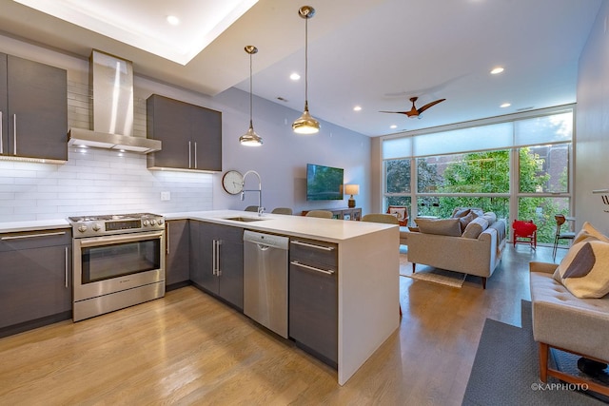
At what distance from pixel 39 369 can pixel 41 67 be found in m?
2.62

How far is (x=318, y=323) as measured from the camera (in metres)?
1.72

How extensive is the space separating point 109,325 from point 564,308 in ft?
11.3

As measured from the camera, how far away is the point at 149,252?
9.27 ft

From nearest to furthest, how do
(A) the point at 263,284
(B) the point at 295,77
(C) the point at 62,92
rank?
(A) the point at 263,284
(C) the point at 62,92
(B) the point at 295,77

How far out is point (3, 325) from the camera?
2.06m

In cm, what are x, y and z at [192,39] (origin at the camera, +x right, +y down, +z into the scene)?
(-133, -194, 297)

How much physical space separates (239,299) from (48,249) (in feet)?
5.74

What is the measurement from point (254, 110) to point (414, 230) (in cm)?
350

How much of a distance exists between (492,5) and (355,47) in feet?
4.60

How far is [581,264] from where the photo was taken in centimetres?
174

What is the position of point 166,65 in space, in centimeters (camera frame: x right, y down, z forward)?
(-171, -170, 309)

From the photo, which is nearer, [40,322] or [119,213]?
[40,322]

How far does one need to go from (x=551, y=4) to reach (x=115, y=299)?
5.31m

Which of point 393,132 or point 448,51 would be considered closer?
point 448,51

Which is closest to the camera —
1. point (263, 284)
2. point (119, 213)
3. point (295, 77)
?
point (263, 284)

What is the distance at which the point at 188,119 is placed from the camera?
3414 mm

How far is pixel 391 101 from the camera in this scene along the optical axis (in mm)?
5059

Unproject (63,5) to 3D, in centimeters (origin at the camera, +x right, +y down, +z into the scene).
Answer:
(-222, -182, 230)

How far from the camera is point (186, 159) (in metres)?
3.41

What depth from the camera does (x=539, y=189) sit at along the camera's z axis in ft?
18.8

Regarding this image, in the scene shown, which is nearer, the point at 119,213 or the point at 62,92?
the point at 62,92

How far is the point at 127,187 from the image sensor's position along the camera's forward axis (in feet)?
10.6
